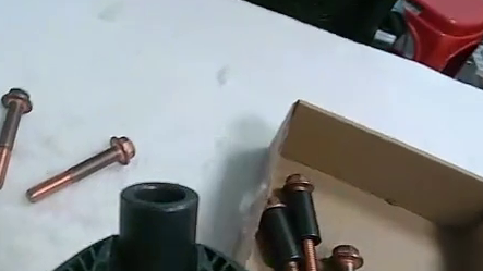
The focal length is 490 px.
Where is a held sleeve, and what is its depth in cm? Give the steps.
Pixel: (158, 239)
Opposite edges: (119, 262), (196, 263)
Span in the image = sqrt((196 - 119)^2 + (263 - 262)^2) = 77 px
Real span ≈ 2.0 cm
Distance from the camera = focal length * real span / span in the image = 490 * 2.0 / 77 = 12.7 cm
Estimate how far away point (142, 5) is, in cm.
43.3
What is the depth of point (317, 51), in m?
0.449
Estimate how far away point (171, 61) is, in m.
0.397
